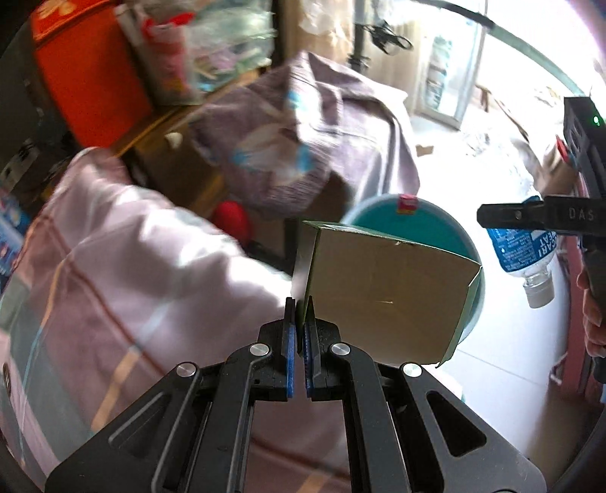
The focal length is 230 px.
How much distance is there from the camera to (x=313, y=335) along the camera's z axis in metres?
0.086

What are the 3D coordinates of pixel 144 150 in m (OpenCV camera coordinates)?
(-0.338, -0.213, 0.407)

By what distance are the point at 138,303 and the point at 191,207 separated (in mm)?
486

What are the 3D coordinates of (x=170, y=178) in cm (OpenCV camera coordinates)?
(-32.1, -17.3, 51.5)

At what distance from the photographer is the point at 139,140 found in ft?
1.254

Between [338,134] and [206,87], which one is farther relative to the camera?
[206,87]

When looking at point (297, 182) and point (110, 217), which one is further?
point (297, 182)

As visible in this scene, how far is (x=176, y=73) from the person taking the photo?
341 mm

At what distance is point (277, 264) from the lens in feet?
2.432

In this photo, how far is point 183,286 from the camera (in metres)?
0.196

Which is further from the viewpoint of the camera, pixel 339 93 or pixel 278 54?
pixel 278 54

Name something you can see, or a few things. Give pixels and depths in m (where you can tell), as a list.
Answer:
- bottle (524, 250)
- open green cardboard box (386, 292)
- teal trash bin (378, 212): 0.332 m

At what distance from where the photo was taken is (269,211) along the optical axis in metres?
0.372

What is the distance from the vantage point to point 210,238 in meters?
0.221

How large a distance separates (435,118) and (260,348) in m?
1.802

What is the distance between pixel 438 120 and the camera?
124.5 centimetres

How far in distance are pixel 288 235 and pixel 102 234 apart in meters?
0.455

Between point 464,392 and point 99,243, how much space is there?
3.077ft
